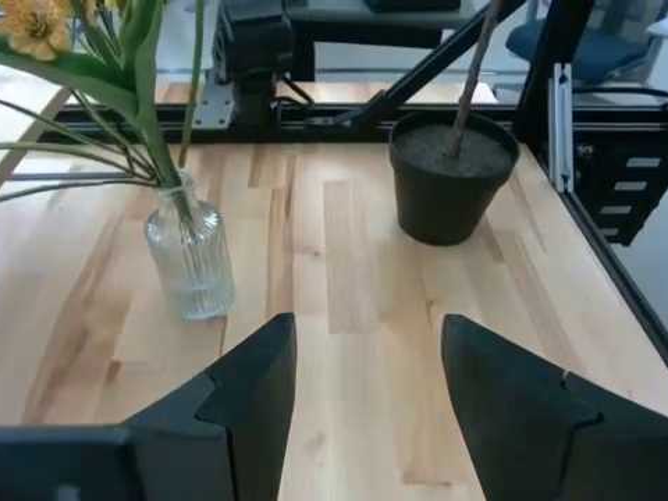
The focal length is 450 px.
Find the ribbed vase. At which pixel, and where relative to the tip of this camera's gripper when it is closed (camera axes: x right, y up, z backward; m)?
(189, 258), offset (-0.119, 0.014, -0.233)

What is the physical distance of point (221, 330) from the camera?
1.253ft

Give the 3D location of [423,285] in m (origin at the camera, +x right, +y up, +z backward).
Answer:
(0.084, -0.033, -0.423)

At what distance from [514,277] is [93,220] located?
1.426 ft

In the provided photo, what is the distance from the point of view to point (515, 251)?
0.461 m

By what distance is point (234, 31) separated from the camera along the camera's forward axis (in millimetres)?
489

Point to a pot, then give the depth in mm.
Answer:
[451,176], 395 mm

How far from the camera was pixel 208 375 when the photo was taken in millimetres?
73

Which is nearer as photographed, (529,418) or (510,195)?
(529,418)

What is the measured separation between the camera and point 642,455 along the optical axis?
47 mm

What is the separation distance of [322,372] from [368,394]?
0.040 meters

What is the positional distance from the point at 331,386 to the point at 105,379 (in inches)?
6.95

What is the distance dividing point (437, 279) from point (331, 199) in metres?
0.155

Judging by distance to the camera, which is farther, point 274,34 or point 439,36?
point 439,36

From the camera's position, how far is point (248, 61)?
1.704 feet

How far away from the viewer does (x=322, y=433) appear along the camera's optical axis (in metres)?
0.321

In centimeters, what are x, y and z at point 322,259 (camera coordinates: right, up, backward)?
(-1.2, -0.9, -44.5)

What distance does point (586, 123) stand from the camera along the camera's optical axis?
623 millimetres

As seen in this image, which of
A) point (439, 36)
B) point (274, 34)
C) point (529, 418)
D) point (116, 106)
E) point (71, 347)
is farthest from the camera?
point (439, 36)
